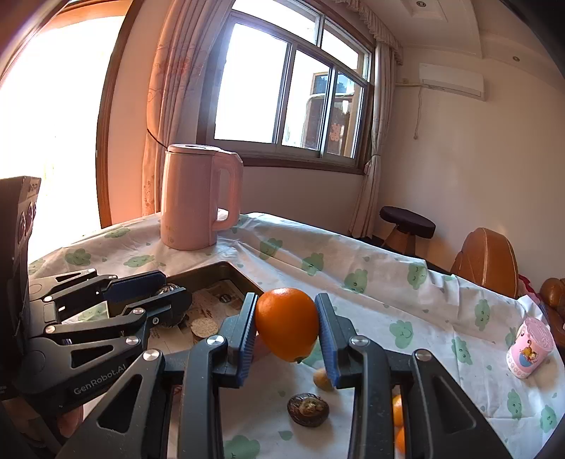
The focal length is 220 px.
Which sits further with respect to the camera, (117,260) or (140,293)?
(117,260)

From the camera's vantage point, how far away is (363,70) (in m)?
1.715

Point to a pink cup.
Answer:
(530, 343)

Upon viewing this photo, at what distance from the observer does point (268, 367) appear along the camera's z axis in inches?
8.63

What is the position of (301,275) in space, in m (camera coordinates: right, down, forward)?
(0.029, 0.060, 0.392)

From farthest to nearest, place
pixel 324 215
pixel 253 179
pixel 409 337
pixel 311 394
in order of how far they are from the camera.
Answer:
pixel 324 215, pixel 253 179, pixel 409 337, pixel 311 394

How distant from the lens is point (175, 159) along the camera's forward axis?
36.0 cm

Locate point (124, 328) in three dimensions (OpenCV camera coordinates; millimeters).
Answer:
(-87, 46, 87)

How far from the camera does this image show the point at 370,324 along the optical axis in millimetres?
302

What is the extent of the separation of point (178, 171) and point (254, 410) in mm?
408

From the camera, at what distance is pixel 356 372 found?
0.063 meters

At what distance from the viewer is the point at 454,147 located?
63.06 inches

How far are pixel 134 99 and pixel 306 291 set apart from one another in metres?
1.084

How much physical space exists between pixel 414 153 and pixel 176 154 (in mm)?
2451

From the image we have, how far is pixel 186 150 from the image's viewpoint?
0.352 metres

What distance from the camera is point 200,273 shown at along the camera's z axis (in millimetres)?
304

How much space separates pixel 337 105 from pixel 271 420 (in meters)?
2.183

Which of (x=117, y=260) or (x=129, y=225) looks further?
(x=129, y=225)
